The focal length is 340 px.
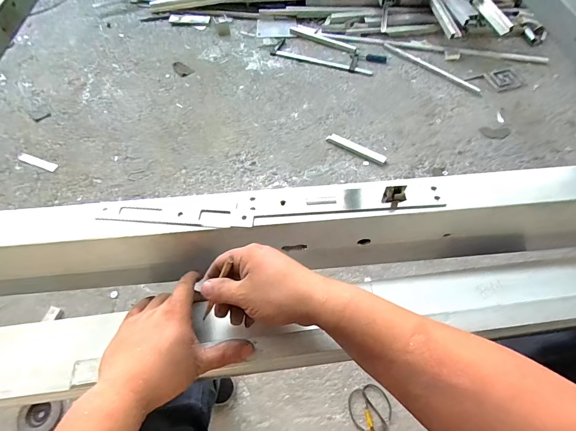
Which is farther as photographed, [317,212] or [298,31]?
[298,31]

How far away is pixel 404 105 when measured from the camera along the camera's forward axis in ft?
4.78

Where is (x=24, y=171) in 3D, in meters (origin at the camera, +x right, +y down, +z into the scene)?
(-0.981, -0.166, 1.268)

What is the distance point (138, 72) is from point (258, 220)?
154.3cm

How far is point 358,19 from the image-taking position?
1.84 m

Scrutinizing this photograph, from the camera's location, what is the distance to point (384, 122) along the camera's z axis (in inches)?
54.66

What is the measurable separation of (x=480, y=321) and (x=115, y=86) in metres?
1.72

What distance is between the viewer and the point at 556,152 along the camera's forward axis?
4.376ft

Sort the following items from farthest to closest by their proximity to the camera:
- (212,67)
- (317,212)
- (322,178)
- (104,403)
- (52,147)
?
(212,67) > (52,147) > (322,178) > (317,212) > (104,403)

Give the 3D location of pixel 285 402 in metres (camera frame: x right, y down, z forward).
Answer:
(-0.005, 0.446, 0.809)

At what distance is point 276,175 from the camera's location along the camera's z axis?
3.977ft

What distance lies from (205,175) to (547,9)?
4.232 feet

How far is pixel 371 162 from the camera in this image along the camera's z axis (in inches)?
48.64

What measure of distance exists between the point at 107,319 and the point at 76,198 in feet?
3.07

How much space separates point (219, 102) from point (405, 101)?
802 mm

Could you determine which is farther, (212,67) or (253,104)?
(212,67)

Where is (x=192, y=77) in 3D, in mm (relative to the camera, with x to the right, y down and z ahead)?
(-449, -651, 1598)

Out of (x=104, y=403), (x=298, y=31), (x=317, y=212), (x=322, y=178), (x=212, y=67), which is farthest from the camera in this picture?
(x=298, y=31)

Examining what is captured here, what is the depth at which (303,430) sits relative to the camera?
778mm

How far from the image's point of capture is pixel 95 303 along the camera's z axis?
0.95m

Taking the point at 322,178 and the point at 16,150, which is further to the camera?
the point at 16,150

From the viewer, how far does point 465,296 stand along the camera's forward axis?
1.371 feet

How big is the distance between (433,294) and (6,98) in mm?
1921
